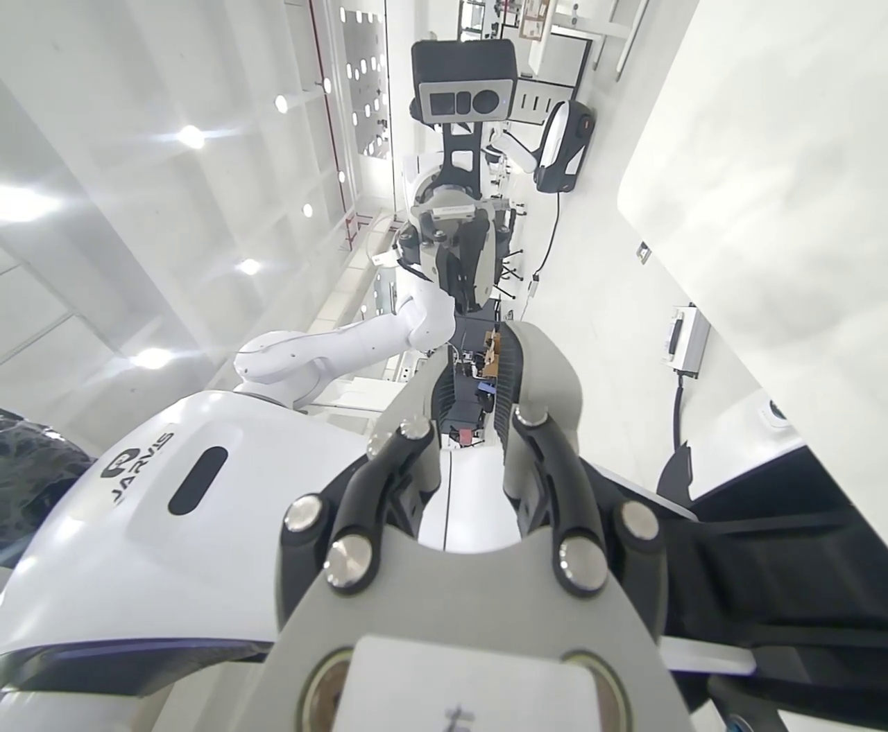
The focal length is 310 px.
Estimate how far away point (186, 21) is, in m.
3.833
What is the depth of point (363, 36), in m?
6.062
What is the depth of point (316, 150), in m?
6.291
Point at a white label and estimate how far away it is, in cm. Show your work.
Location: (399, 685)
Opposite edges: (346, 683), (594, 683)
Apparent size = 594 - 346 = 248 px
Physical size ~ 3.6 cm
Distance from the camera = focal length * physical size / apparent size = 310 * 3.6 / 248 = 4.5 cm
